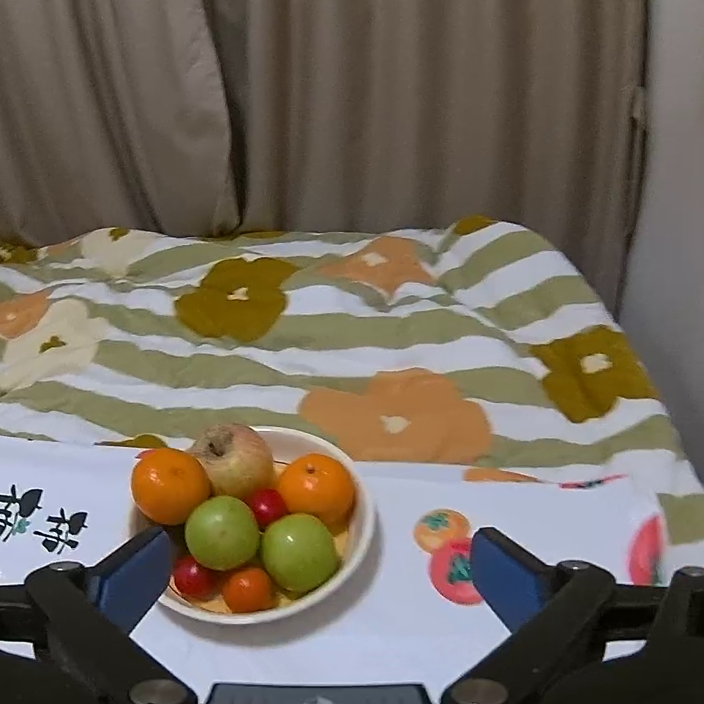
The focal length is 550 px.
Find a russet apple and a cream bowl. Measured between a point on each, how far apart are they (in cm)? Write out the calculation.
Russet apple: pixel (234, 456), depth ≈ 42.7 cm
Cream bowl: pixel (363, 533), depth ≈ 40.0 cm
Offset across the image ≈ 11.4 cm
Depth offset = 42.7 − 40.0 = 2.7 cm
Distance = √(offset across the image² + depth offset²) = √(11.4² + 2.7²) = 11.7 cm
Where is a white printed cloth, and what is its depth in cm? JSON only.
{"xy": [418, 623], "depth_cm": 37.2}
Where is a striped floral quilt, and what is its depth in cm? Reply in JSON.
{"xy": [278, 337], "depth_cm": 97.8}
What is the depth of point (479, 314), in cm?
106.0
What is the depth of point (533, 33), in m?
1.007
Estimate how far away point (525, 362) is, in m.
0.870
